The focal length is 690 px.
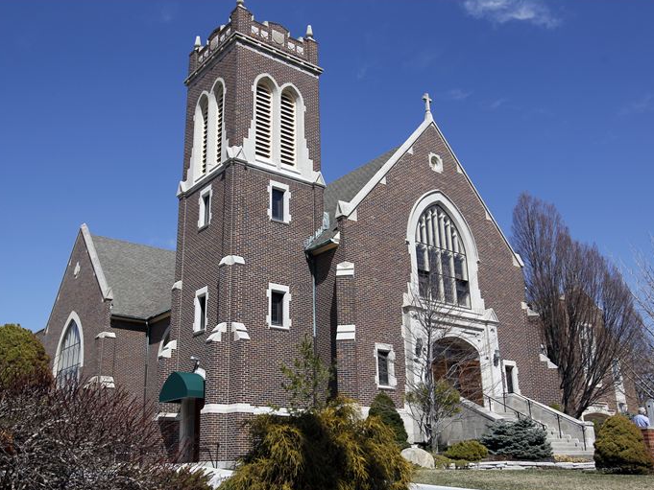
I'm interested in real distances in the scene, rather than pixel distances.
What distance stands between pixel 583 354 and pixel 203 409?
18.1m

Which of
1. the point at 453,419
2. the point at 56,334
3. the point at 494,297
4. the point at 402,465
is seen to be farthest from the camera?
the point at 56,334

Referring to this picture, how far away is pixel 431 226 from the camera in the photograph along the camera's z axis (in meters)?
26.6

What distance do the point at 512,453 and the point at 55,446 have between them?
524 inches

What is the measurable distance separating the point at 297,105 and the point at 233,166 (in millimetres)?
4603

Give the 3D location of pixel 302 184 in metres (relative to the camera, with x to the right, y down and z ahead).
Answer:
(-0.90, -2.25, 25.65)

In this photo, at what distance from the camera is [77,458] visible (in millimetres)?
11297

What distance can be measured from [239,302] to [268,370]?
7.80ft

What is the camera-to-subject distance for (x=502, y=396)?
25.5 meters

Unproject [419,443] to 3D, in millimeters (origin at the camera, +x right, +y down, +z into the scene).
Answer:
(2905, 6268, 21789)

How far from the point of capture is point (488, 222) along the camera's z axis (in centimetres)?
2869

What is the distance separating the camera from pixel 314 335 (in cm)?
2365

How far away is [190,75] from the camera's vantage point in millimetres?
28261

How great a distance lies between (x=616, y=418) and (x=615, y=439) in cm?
56

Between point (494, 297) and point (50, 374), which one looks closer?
point (50, 374)

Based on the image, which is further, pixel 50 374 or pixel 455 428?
pixel 455 428

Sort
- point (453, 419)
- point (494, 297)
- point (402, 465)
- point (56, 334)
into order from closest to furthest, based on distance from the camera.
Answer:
1. point (402, 465)
2. point (453, 419)
3. point (494, 297)
4. point (56, 334)

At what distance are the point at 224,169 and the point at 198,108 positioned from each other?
4.56 m

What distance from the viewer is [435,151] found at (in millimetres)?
27567

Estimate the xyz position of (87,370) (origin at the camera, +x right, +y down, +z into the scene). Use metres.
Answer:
(-10.60, 5.57, 30.33)

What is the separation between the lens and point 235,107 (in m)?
24.7

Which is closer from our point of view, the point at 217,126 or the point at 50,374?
the point at 50,374

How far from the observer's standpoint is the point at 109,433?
472 inches
